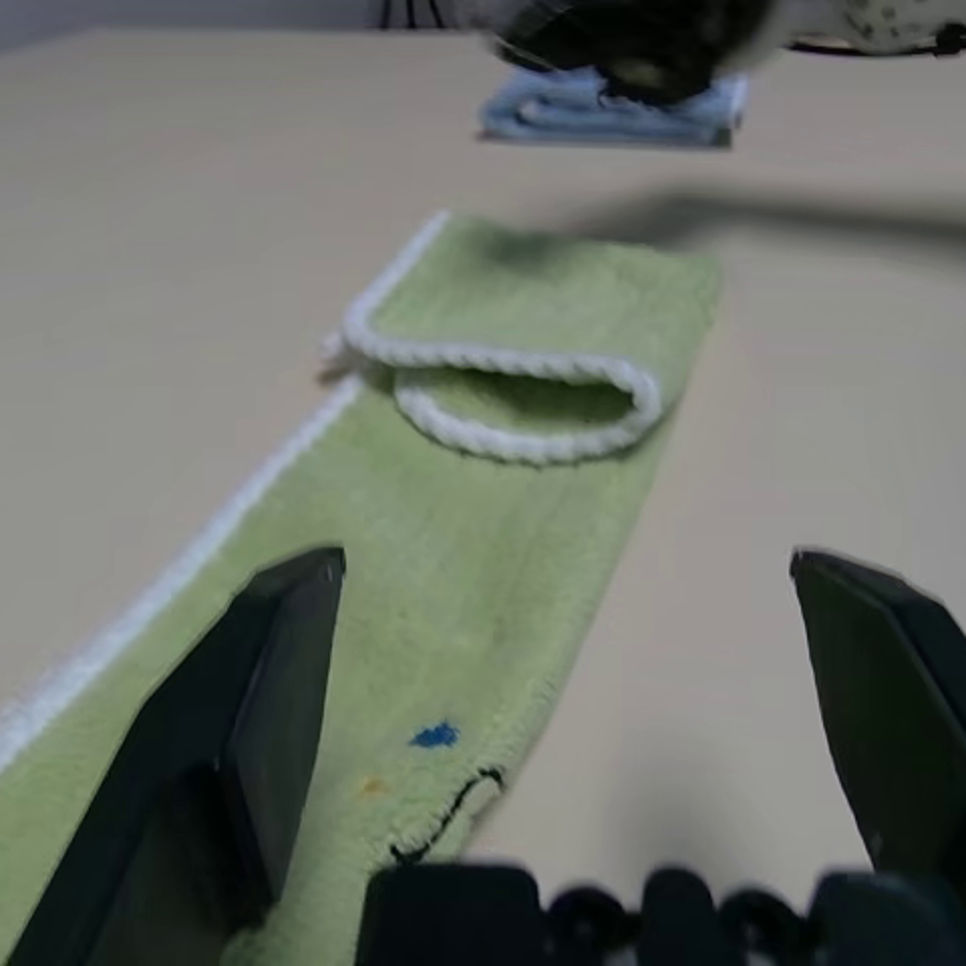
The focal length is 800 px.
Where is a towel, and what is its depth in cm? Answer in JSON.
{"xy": [562, 105], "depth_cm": 54.1}
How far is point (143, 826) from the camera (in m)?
0.066
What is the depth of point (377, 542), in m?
0.239
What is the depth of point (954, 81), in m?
0.595
